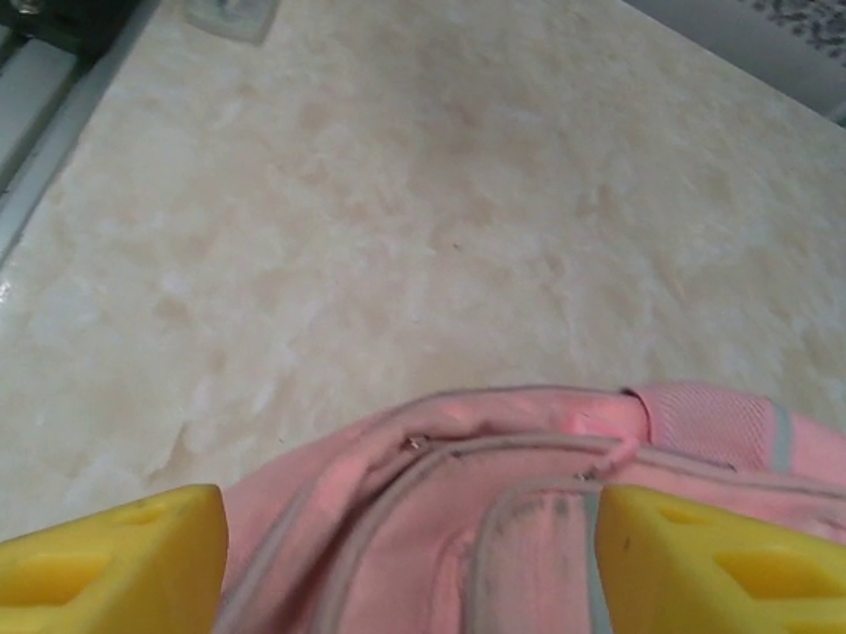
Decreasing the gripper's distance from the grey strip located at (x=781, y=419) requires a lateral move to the right.
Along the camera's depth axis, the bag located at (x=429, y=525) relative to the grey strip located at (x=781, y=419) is closer.
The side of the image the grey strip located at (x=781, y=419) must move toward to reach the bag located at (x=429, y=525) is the left.
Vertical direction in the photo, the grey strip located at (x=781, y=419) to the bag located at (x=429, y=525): down.
